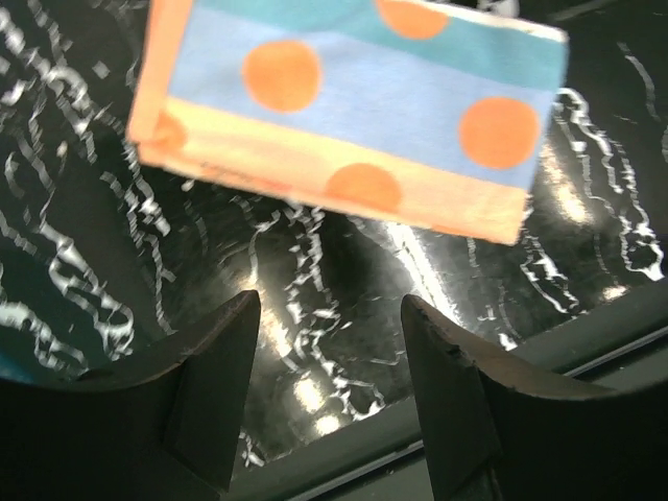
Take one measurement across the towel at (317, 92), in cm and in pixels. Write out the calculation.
Physical size: about 24.7 cm
Edges: (145, 58), (544, 138)
Size in the image = sqrt((544 - 145)^2 + (138 - 58)^2) = 407 px
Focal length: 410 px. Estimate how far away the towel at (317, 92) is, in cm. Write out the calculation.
Depth = focal length * physical size / size in the image = 410 * 24.7 / 407 = 24.9 cm
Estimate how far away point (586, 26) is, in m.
0.254
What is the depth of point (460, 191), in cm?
24.9
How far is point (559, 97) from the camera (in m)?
0.258
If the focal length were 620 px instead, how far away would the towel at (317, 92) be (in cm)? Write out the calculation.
Depth = focal length * physical size / size in the image = 620 * 24.7 / 407 = 37.6 cm
